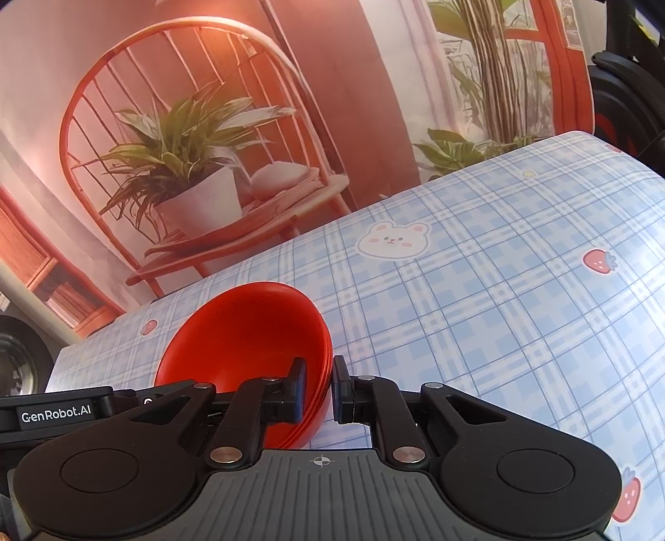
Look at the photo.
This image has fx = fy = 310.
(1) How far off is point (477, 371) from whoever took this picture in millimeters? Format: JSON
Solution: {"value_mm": 162}
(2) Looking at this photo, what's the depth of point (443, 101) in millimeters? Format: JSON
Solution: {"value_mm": 379}
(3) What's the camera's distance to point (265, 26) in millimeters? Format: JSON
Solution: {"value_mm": 281}
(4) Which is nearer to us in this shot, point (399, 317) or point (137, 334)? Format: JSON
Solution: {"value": "point (399, 317)"}
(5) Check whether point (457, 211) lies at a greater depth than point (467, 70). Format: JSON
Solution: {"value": false}
